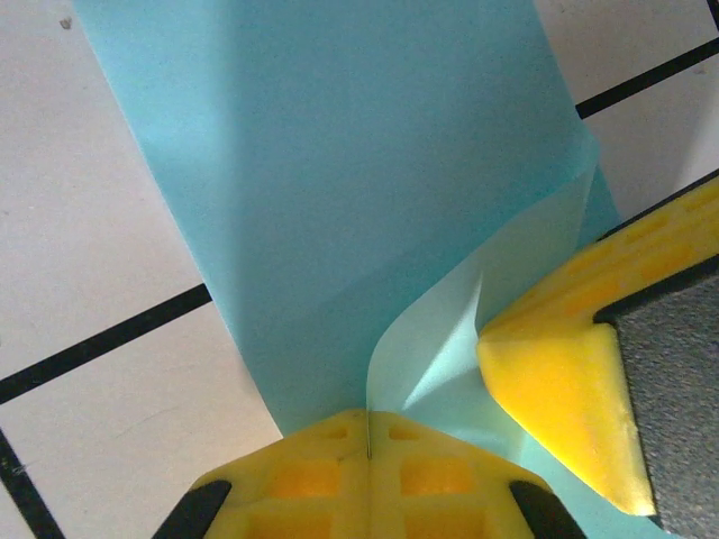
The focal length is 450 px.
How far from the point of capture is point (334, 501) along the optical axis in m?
0.060

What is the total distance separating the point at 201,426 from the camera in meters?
0.087

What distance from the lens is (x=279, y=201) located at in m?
0.092

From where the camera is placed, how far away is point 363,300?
0.314ft

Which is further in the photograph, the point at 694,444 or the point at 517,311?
the point at 517,311

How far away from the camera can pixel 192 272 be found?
0.087 metres

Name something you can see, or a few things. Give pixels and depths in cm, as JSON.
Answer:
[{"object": "sheet", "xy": [338, 168], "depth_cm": 9.5}]

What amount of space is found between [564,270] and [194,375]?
0.082 meters

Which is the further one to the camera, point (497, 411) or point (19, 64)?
point (497, 411)

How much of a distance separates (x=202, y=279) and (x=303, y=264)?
2.0 cm

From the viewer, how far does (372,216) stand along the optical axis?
0.097m

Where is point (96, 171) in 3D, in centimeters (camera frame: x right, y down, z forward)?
(-5.0, -1.9, 8.3)

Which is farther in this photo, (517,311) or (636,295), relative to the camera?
(517,311)

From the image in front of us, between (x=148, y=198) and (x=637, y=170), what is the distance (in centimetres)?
11.8

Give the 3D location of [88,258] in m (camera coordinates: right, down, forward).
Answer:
(-0.051, -0.003, 0.083)

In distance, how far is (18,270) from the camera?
3.15 inches

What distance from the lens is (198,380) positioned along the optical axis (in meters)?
0.087
